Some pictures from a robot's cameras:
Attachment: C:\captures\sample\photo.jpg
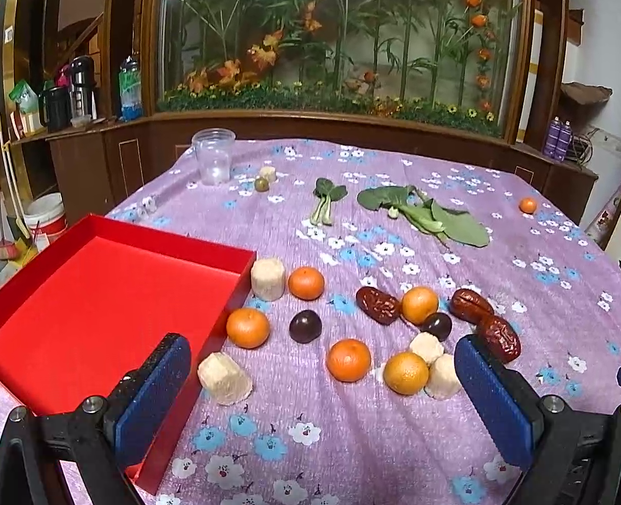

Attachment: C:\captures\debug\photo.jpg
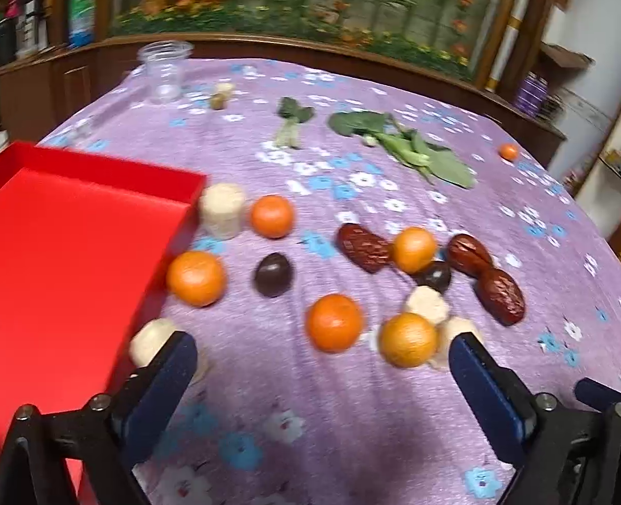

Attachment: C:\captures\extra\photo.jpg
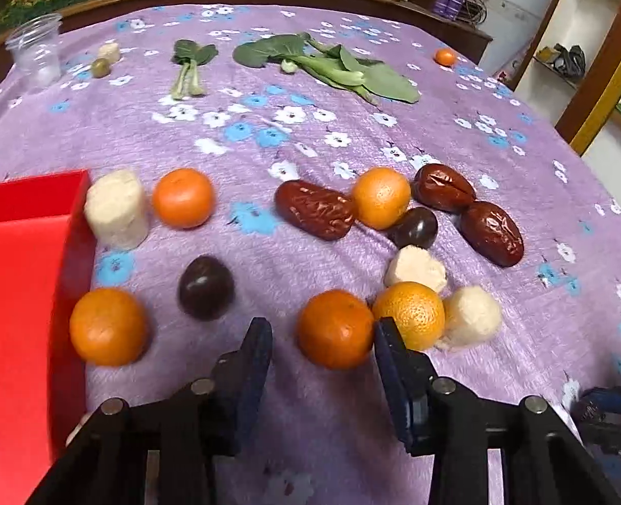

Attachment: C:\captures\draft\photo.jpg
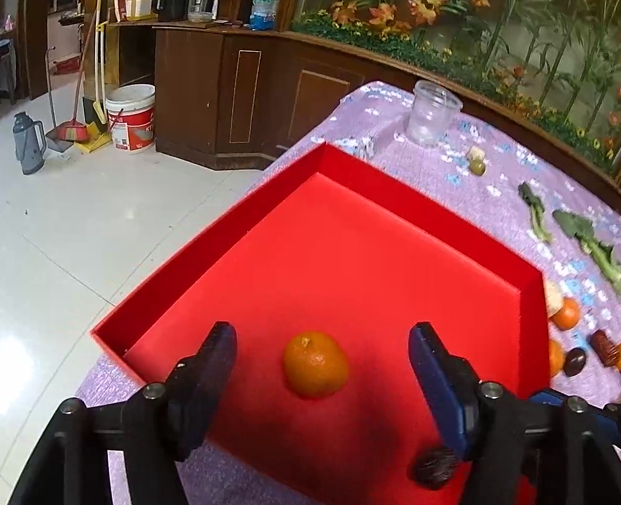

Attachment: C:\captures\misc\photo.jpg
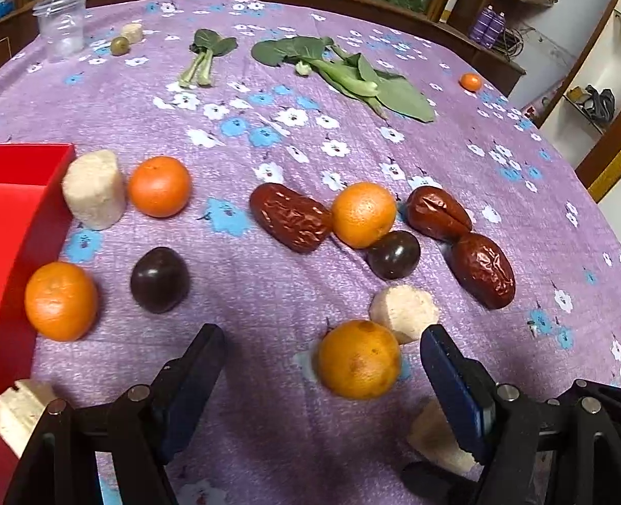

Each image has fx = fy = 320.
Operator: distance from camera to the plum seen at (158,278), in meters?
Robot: 0.117
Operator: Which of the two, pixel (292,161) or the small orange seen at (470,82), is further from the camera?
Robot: small orange seen at (470,82)
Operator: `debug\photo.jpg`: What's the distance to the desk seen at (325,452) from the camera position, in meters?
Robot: 0.135
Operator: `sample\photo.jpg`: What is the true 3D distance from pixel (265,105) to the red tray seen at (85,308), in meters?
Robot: 1.290
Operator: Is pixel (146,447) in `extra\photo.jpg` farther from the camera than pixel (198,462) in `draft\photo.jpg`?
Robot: No.
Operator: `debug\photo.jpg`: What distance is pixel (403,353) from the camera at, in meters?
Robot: 0.163
